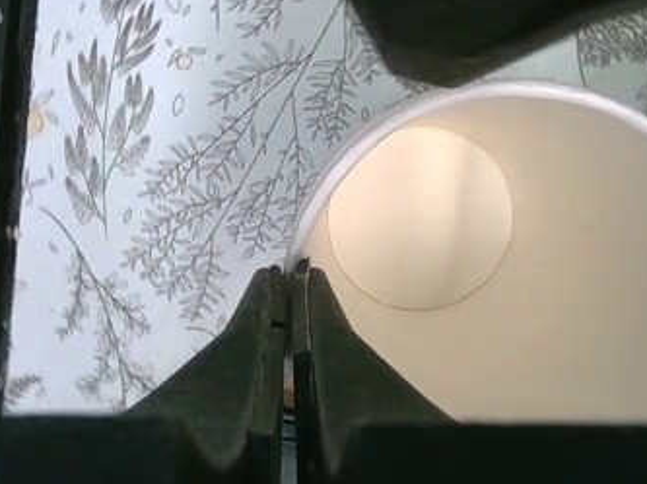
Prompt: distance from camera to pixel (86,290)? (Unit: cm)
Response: 29.9 centimeters

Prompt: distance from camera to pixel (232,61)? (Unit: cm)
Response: 28.4 centimeters

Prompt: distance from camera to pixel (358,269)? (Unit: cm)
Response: 19.4 centimeters

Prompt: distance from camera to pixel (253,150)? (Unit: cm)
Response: 28.5 centimeters

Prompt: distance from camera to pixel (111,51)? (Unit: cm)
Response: 29.0 centimeters

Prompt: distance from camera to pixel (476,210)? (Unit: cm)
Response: 19.5 centimeters

